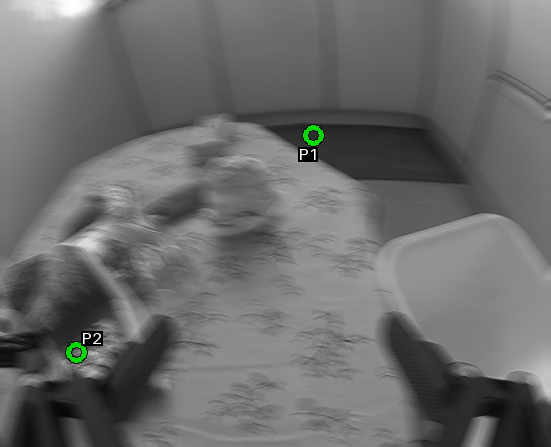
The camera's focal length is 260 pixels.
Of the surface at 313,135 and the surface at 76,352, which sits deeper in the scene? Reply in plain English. Ranking the surface at 313,135 and the surface at 76,352 by depth, the farther comes out as the surface at 313,135.
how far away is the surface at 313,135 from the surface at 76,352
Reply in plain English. The 3D distance between the surface at 76,352 and the surface at 313,135 comes to 37.8 in.
